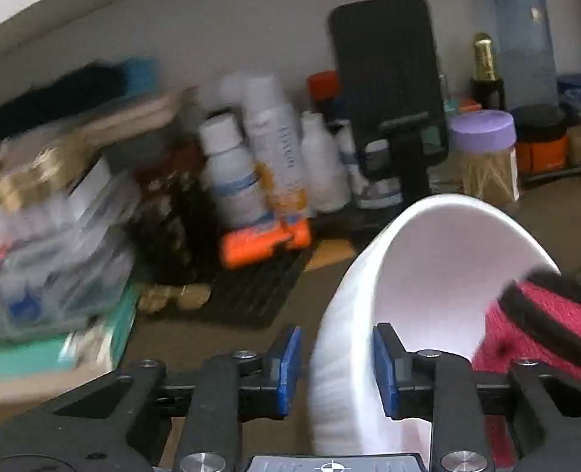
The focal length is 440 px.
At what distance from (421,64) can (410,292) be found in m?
0.17

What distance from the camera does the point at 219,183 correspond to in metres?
0.36

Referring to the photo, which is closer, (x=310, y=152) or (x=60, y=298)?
(x=60, y=298)

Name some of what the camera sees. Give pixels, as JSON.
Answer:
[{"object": "bowl", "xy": [420, 260]}]

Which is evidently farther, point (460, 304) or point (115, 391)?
point (460, 304)

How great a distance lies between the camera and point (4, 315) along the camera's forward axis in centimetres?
29.5

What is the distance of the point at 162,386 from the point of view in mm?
93

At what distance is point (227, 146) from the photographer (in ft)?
1.16

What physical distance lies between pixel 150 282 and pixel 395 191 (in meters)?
0.20

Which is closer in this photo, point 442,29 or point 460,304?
point 460,304

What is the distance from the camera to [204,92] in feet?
1.18

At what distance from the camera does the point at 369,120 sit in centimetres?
27.8

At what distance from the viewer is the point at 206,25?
1.204ft

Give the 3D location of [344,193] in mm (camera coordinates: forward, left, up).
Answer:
(356, -43, 34)

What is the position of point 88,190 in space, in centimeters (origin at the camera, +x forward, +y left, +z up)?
(28.0, 13.9, 3.0)

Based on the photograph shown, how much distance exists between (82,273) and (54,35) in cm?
25.3

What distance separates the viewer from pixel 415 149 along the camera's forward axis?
284 mm

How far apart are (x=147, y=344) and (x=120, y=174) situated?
13.1 centimetres
